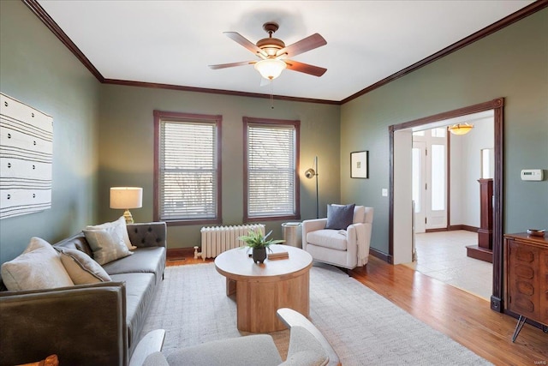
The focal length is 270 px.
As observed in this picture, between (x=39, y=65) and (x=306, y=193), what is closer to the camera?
(x=39, y=65)

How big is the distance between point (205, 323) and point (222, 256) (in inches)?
25.6

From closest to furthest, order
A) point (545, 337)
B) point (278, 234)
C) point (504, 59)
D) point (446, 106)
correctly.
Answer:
point (545, 337)
point (504, 59)
point (446, 106)
point (278, 234)

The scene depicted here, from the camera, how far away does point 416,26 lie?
2.82 metres

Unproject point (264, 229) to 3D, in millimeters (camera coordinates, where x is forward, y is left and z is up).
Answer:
(4918, 176, -827)

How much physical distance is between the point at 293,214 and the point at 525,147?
140 inches

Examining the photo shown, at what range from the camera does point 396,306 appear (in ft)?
9.36

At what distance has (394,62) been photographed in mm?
3709

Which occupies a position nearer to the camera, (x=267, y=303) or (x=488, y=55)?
(x=267, y=303)

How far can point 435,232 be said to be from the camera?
22.0 ft

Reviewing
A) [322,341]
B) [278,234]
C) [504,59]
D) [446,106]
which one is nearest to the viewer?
[322,341]

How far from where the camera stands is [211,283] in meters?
3.49

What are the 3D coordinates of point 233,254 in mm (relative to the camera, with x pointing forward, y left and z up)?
(3023, 447, -782)

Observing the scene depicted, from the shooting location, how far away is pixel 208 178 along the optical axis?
4887 millimetres

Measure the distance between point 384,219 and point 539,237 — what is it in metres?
2.28

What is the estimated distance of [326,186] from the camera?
559cm

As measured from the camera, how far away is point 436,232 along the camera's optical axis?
671 centimetres

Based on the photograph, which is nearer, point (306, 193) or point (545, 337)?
point (545, 337)

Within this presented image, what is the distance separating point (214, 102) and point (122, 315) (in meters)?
3.99

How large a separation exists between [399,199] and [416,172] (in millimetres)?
2870

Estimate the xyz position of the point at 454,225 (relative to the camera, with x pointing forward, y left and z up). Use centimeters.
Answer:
(696, -456, -106)

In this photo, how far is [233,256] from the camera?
2.93 meters

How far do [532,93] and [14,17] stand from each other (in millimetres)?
4506
